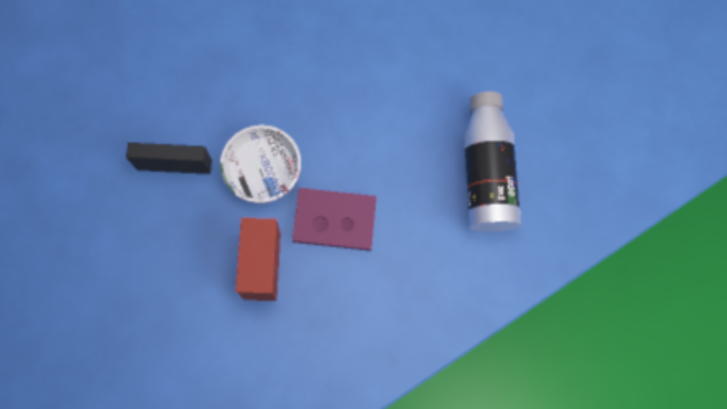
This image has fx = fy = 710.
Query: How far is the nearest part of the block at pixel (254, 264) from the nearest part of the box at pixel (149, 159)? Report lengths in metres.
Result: 0.068
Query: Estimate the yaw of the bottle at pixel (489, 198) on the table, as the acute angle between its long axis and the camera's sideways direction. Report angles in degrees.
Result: 89
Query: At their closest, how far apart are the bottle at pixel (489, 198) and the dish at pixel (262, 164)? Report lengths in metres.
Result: 0.154
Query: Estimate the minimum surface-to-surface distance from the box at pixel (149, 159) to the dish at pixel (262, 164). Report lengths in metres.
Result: 0.011
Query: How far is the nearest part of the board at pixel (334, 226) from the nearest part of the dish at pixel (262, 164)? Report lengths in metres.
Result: 0.005
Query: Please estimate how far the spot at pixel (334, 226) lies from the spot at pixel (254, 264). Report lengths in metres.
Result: 0.095
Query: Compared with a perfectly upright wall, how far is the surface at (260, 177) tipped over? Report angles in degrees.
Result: 90
